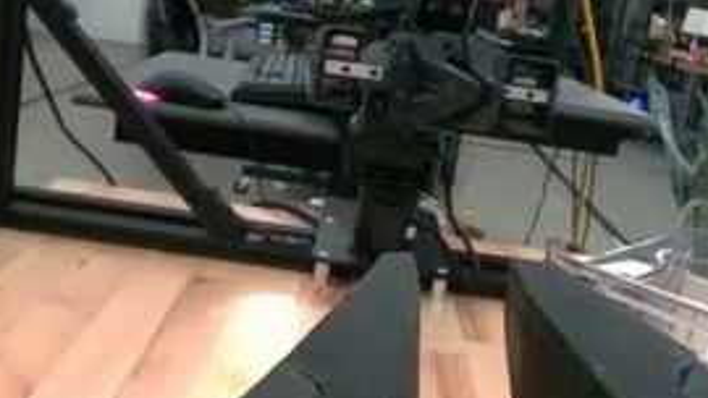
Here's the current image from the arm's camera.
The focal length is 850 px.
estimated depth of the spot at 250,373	594 millimeters
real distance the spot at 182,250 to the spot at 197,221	43 millimeters
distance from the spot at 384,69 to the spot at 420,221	244 millimeters
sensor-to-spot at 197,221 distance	830 millimeters
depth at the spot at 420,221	823 millimeters
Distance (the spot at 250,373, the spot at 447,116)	223 millimeters
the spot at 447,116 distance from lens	591 millimeters
